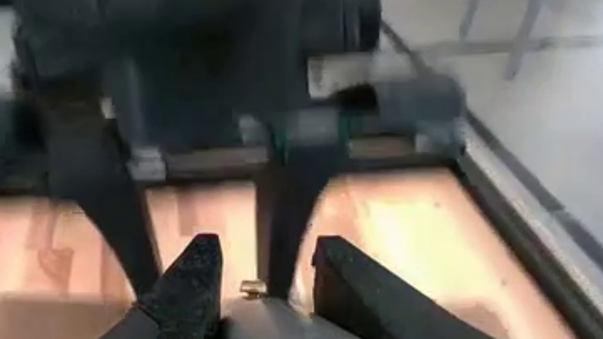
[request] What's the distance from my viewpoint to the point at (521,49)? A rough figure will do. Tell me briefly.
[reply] Approximately 2763 millimeters.
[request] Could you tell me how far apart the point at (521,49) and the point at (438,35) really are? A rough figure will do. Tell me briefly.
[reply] Approximately 417 millimeters.
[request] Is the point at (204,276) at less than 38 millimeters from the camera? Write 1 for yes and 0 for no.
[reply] 0
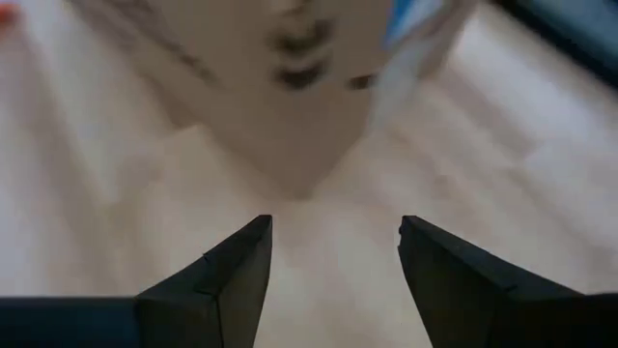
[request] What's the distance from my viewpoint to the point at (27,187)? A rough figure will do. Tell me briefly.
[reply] Approximately 216 millimeters.
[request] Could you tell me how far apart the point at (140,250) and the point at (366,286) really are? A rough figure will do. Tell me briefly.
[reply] Approximately 148 millimeters.
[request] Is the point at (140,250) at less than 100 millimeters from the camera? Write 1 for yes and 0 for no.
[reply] 0
